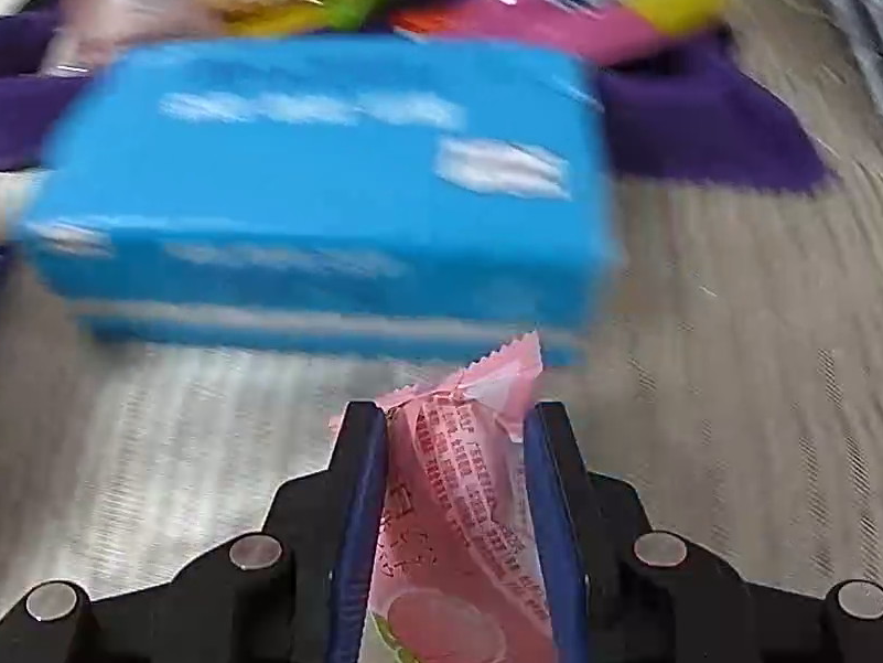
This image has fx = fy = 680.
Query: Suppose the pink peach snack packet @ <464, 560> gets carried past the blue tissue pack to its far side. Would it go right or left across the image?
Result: Left
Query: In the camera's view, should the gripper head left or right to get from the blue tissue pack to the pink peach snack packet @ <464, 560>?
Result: Right
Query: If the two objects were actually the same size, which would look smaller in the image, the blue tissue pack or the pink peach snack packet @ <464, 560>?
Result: The blue tissue pack
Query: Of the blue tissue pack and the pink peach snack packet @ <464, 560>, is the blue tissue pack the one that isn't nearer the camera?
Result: Yes
